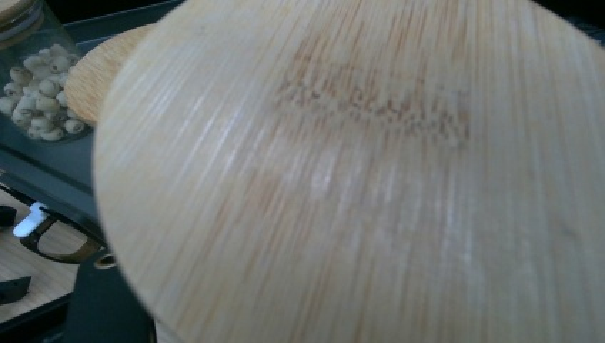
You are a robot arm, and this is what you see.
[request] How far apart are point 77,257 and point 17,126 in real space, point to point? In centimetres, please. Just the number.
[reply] 10.7
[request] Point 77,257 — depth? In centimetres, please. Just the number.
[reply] 24.6
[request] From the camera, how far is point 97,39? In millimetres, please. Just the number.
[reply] 302
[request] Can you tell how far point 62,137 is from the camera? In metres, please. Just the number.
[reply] 0.219
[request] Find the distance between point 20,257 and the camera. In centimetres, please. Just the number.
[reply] 30.4
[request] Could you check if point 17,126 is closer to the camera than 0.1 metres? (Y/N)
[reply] N.
